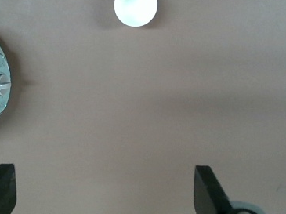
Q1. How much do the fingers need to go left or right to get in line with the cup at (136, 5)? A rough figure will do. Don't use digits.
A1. right three centimetres

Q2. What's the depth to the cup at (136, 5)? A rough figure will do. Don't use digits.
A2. fifty-eight centimetres

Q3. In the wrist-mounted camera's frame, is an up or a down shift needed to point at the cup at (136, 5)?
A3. up

